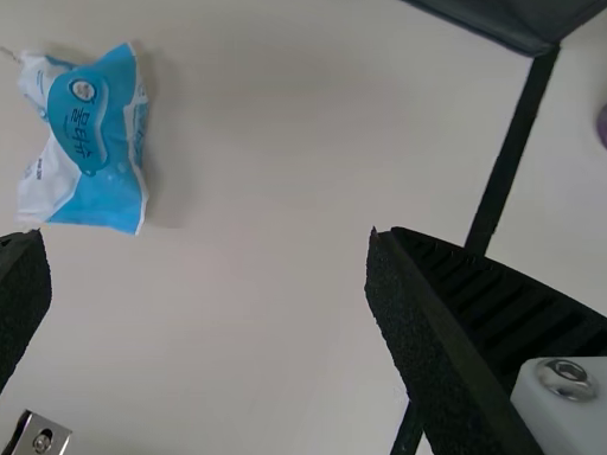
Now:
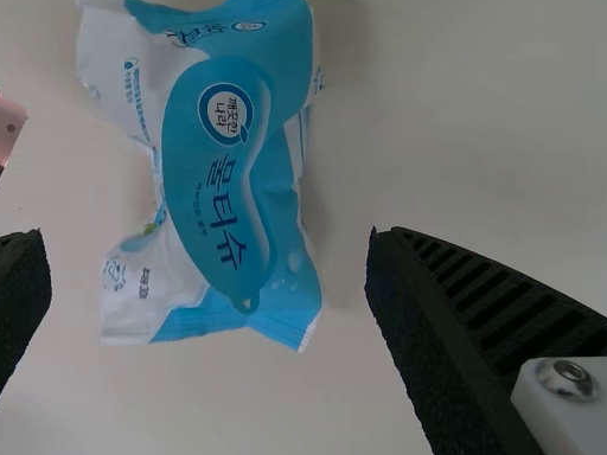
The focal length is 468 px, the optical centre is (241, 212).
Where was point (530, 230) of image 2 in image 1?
[282, 177]
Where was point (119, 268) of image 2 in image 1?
[29, 166]
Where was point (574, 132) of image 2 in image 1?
[298, 123]
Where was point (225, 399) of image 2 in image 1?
[101, 292]
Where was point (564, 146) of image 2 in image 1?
[294, 130]
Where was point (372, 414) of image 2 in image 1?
[198, 299]
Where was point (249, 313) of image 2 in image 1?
[89, 176]
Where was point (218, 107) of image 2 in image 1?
[78, 86]
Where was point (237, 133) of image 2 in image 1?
[88, 99]
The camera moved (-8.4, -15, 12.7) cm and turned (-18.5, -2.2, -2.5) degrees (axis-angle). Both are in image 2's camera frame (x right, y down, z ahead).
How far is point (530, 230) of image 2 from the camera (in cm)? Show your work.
In image 1: (282, 177)
Lens distortion: small
With the camera's turn undone = (282, 177) rotated by (18.5, 2.2, 2.5) degrees = (310, 17)
Parallax in x = 310 - 530 = -220 px
Pixels from centre = 310 - 241 = 69 px
Depth = (focal length * move right - pixels from centre * move ahead) / parallax = (468 * (-8.4) - 69 * 12.7) / (-220) = (-3931.2 - 876.3) / (-220) = -4807.5 / (-220) = 21.9 cm
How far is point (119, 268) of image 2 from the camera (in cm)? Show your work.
In image 1: (29, 166)
Lens distortion: small
With the camera's turn undone = (29, 166) rotated by (18.5, 2.2, 2.5) degrees = (38, -5)
Parallax in y = -5 - 268 = -273 px
Pixels from centre = -5 - 212 = -217 px
Depth = (focal length * move down - pixels from centre * move ahead) / parallax = (468 * (-15) - (-217) * 12.7) / (-273) = (-7020 - (-2755.9)) / (-273) = -4264.1 / (-273) = 15.6 cm
